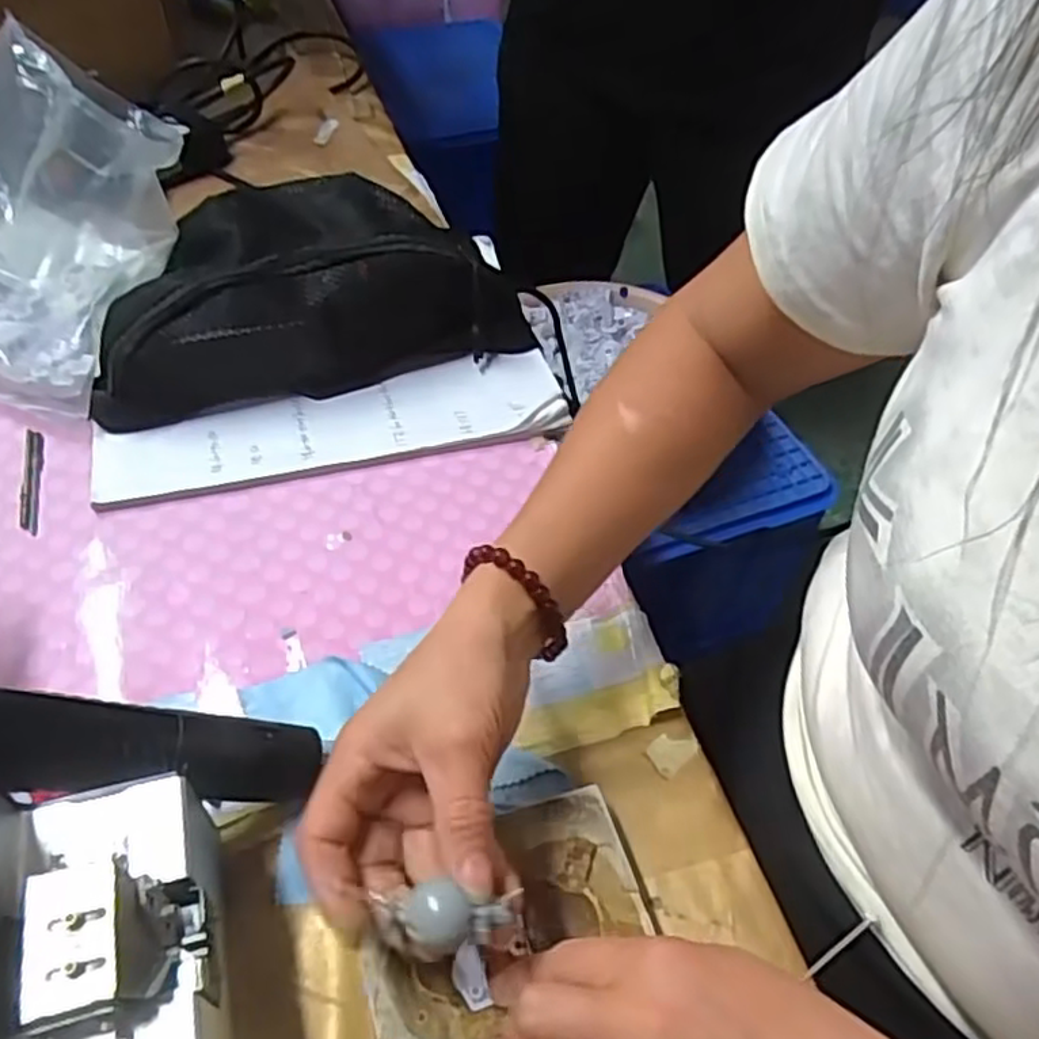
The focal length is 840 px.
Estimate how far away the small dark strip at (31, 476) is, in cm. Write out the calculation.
Edges: (35, 431), (26, 532)
True size: about 6.0 cm
Size in the image = sqrt((35 - 26)^2 + (532 - 431)^2) = 101 px
Distance from the camera = focal length * true size / size in the image = 840 * 6.0 / 101 = 49.9 cm
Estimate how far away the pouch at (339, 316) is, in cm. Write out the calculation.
Edges: (90, 402), (529, 325)
True size: about 29.3 cm
Size in the image = sqrt((529 - 90)^2 + (402 - 325)^2) = 446 px
Distance from the camera = focal length * true size / size in the image = 840 * 29.3 / 446 = 55.2 cm
